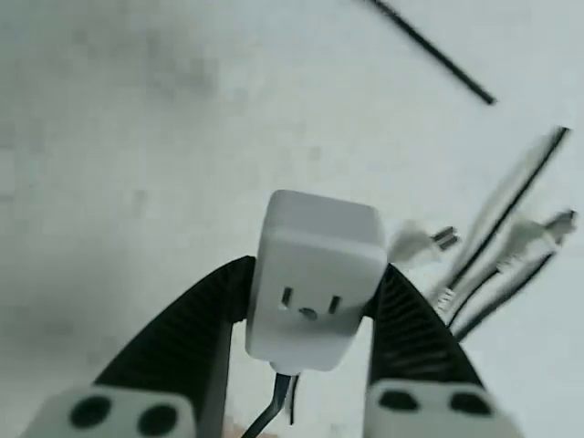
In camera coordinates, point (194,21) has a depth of 10 in.
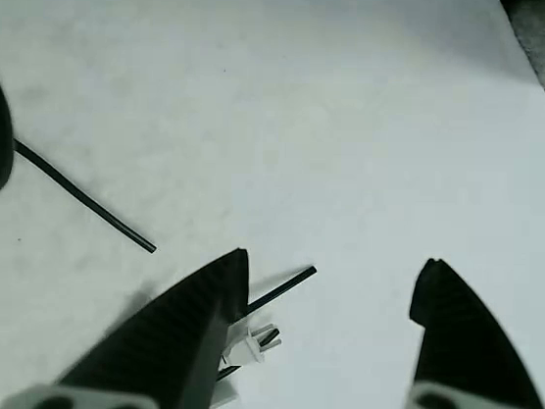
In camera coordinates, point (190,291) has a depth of 4 in.
